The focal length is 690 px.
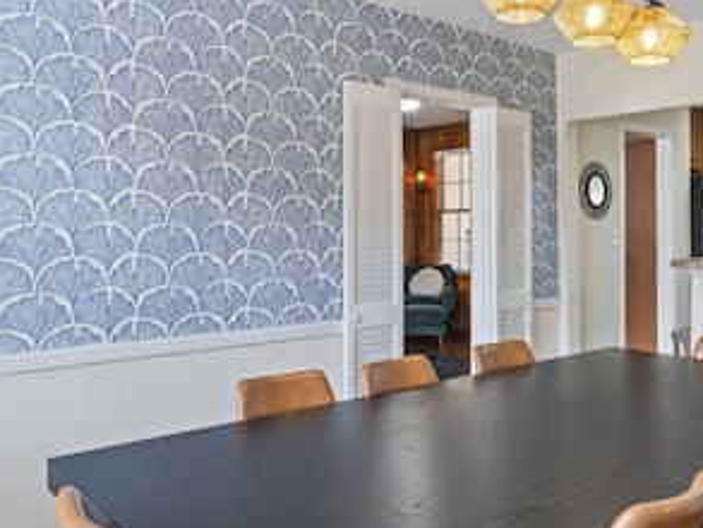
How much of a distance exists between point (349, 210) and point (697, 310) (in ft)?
7.38

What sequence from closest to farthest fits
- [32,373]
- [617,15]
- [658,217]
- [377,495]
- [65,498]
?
[65,498] < [377,495] < [617,15] < [32,373] < [658,217]

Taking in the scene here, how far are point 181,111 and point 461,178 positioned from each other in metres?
5.23

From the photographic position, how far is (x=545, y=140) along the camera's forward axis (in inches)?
188

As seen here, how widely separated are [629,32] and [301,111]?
1.73 meters

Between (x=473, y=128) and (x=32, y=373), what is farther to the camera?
(x=473, y=128)

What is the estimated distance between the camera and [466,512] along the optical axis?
1342mm

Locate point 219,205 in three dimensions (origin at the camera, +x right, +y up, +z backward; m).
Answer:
(-0.61, 0.28, -3.22)

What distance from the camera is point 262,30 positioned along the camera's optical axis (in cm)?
333

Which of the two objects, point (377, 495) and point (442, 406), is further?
point (442, 406)

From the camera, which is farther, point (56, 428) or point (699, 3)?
point (699, 3)

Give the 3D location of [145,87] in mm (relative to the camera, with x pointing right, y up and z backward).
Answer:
(-887, 762, -2972)

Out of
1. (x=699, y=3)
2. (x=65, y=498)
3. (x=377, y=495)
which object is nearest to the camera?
(x=65, y=498)

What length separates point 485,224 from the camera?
174 inches

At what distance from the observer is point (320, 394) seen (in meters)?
2.31

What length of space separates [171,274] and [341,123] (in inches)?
48.1

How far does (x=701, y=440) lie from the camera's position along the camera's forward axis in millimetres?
1772

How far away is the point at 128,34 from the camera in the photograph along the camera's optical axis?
2919 millimetres

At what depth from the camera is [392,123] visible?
3.86 metres

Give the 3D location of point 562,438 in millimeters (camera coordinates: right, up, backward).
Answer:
(553, -452, -1824)

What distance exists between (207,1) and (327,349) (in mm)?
1805

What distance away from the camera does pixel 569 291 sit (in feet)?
16.0

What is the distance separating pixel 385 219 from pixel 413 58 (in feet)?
3.15
